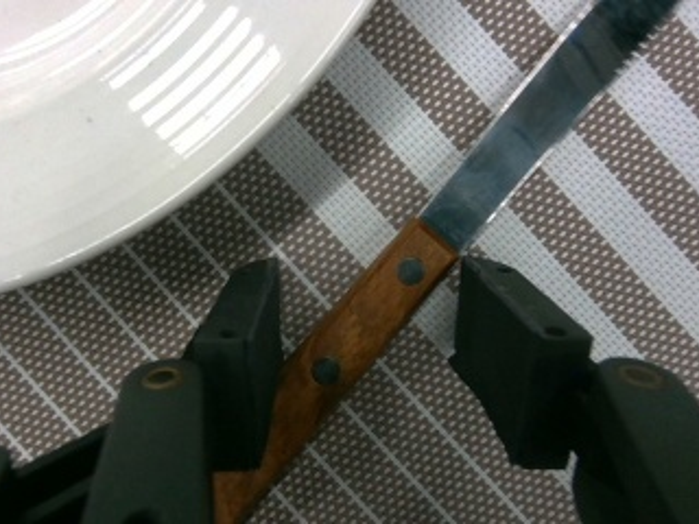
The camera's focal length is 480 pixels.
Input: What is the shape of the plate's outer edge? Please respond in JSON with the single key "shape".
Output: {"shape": "round"}
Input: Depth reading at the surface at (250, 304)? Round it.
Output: I'd say 8cm.
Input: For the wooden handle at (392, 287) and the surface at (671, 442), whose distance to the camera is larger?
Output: The wooden handle at (392, 287) is further.
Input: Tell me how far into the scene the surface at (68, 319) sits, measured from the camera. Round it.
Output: Around 12cm.
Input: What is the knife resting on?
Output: A striped woven cloth or mat
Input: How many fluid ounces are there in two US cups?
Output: There are 16 US fluid ounces in two US cups.
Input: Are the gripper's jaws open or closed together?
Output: Open
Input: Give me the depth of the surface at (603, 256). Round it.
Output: I'd say 11cm.
